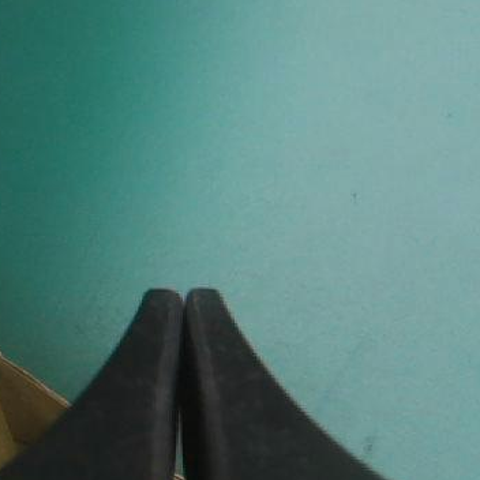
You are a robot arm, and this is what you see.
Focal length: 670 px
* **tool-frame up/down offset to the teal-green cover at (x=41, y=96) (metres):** 0.054 down
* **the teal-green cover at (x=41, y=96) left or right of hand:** left
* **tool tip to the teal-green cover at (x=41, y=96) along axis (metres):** 0.362
